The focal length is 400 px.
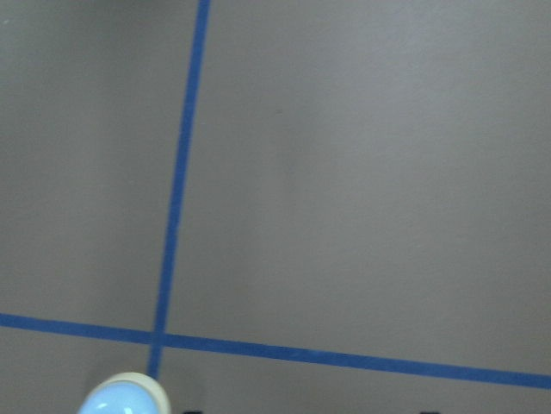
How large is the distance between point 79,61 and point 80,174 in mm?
97

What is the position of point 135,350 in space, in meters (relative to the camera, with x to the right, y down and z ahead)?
(-0.111, 0.115, 0.315)

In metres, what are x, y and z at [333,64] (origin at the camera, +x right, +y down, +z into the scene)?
(0.048, -0.116, 0.327)

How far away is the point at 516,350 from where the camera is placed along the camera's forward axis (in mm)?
304

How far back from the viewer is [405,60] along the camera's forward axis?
0.325 metres

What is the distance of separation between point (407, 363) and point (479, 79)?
0.233 metres

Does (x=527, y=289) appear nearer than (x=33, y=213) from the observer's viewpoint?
Yes

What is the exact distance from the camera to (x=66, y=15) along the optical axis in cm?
34.0

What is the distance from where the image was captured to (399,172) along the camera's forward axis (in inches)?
12.52

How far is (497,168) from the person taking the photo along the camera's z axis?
12.41 inches

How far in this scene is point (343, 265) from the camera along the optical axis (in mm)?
314

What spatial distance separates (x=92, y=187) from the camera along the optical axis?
0.327 m

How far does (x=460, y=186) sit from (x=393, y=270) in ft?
0.279

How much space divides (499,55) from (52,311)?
418 millimetres

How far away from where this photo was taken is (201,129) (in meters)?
0.328

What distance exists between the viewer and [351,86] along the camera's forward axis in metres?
0.325

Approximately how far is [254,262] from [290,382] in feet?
0.316

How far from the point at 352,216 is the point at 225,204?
102 millimetres

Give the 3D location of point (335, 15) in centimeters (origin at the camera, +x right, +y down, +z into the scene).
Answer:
(5.0, -15.7, 33.0)
